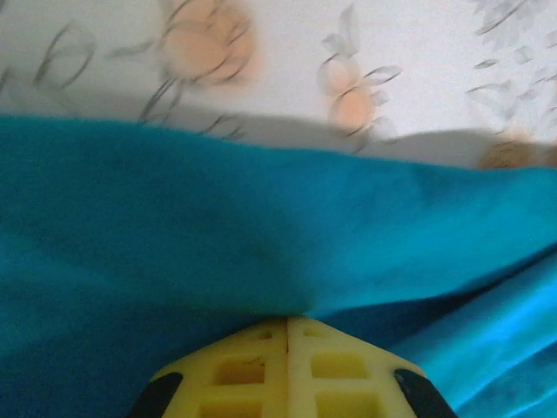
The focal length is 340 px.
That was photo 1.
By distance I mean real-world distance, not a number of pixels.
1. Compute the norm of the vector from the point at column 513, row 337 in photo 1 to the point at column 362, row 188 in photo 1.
It's about 8.7cm.
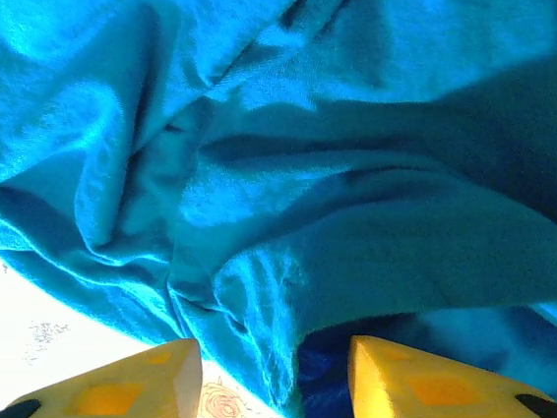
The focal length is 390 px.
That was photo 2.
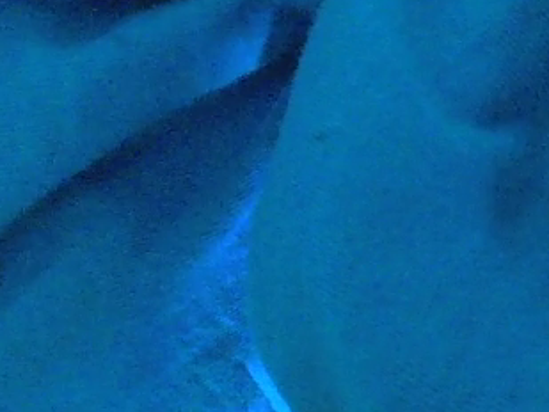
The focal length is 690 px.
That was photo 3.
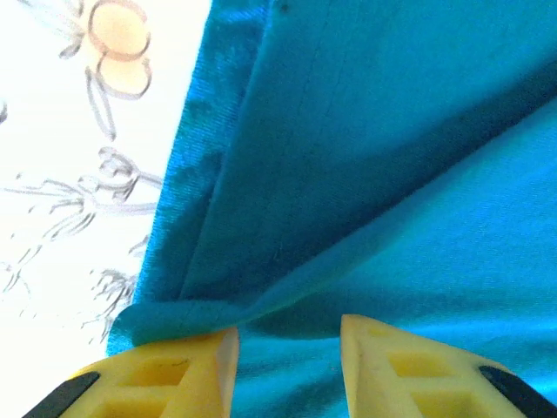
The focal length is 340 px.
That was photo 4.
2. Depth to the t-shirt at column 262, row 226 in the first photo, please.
7.5cm or so.
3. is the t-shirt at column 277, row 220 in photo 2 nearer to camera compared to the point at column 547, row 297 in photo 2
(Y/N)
N
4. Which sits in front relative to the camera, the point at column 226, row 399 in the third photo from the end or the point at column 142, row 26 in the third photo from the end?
Closer: the point at column 142, row 26 in the third photo from the end
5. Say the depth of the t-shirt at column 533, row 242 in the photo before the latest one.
It's 6.7cm away.
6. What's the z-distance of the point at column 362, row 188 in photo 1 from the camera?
The camera is 8.4cm from the point at column 362, row 188 in photo 1.
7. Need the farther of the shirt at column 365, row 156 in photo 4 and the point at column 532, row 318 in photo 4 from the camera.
I think the point at column 532, row 318 in photo 4.
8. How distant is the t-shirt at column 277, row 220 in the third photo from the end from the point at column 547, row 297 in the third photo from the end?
Looks like 7.2cm.
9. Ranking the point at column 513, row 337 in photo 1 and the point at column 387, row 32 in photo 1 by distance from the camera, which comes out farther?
The farther one is the point at column 513, row 337 in photo 1.
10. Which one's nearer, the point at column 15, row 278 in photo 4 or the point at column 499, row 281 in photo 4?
The point at column 15, row 278 in photo 4 is in front.
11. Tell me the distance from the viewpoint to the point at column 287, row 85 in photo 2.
Maybe 11.2cm.
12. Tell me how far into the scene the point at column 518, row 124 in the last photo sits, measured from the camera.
Roughly 9.1cm.
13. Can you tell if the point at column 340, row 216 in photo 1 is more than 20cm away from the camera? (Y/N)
N
